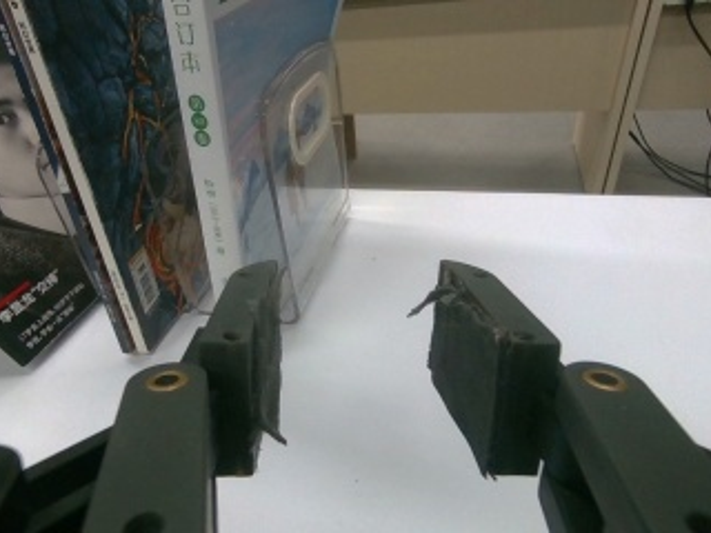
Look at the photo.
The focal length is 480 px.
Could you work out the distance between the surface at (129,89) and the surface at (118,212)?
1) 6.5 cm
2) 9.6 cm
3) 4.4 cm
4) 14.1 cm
1)
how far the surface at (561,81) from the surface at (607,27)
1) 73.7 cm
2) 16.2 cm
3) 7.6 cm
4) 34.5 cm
2)
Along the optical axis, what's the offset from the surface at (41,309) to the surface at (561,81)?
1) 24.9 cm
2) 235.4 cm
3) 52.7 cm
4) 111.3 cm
4)
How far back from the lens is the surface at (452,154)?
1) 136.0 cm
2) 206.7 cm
2)
